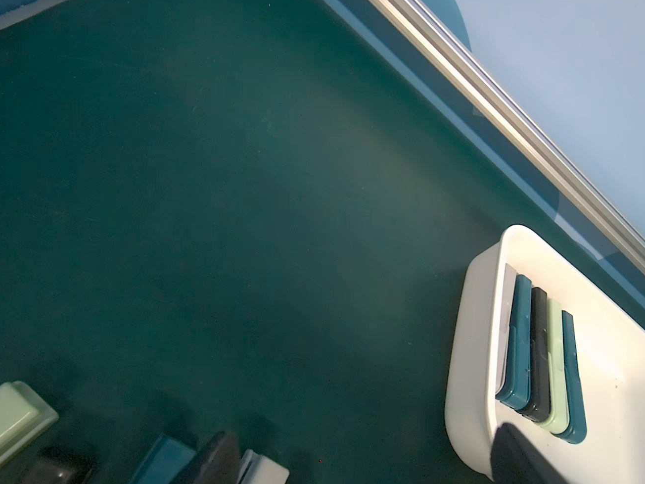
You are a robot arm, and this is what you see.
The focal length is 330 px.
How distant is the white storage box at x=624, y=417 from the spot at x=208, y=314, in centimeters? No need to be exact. About 52 cm
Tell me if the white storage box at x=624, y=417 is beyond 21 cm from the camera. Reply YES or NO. YES
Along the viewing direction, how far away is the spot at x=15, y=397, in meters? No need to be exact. About 0.17 m
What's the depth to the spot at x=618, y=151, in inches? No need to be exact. About 16 in
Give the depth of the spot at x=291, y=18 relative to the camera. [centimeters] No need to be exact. About 39 cm
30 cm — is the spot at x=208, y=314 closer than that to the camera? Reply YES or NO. YES
